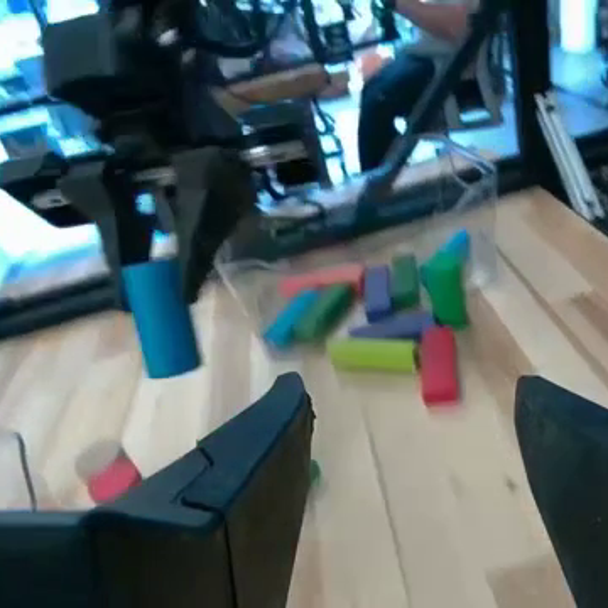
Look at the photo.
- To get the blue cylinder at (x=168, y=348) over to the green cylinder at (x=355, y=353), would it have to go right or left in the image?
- Right.
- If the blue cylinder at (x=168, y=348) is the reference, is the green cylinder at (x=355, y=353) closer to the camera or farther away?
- Farther.
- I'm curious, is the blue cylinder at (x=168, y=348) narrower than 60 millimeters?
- Yes.
